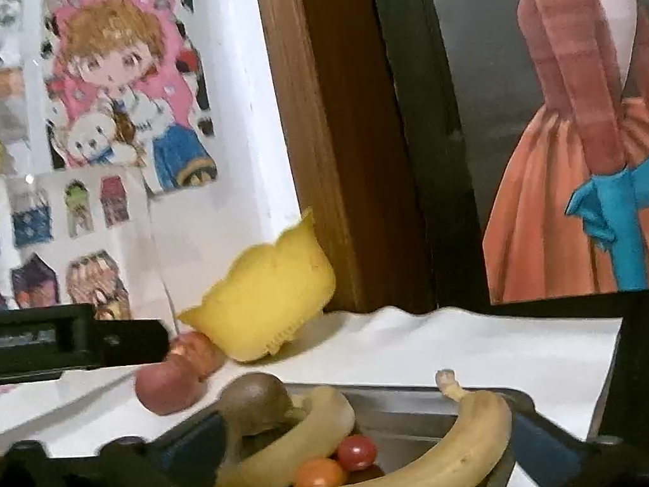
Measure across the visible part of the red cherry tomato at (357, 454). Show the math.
Real size: about 2.6 cm
Opposite edges: (343, 440), (370, 467)
Size in pixels = sqrt((370 - 343)^2 + (467 - 440)^2) = 38 px
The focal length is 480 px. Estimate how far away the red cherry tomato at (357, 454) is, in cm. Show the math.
Distance = focal length * real size / size in pixels = 480 * 2.6 / 38 = 32.8 cm
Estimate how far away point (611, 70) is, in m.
0.670
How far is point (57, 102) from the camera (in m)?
0.437
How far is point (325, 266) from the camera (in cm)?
55.2
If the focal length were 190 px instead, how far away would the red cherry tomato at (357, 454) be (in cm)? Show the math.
Distance = focal length * real size / size in pixels = 190 * 2.6 / 38 = 13.0 cm
